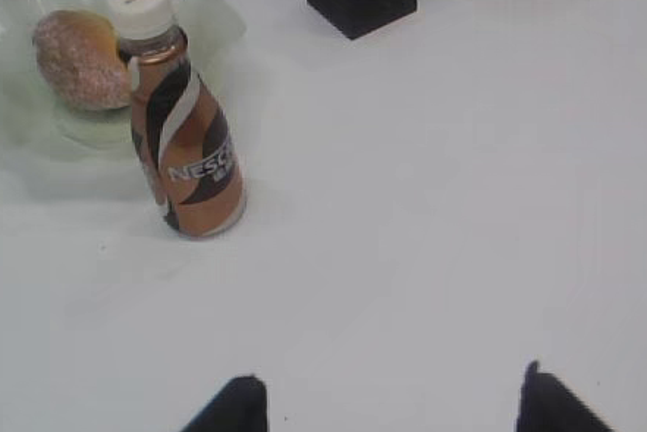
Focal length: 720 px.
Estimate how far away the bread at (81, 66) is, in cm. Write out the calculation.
Real span: about 7.3 cm
Endpoints: (81, 11), (81, 109)
Span in pixels = 109 - 11 = 98 px
Depth = focal length * real span / span in pixels = 720 * 7.3 / 98 = 53.6 cm
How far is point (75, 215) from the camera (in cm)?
49.7
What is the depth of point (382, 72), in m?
0.582
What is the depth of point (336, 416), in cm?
39.7
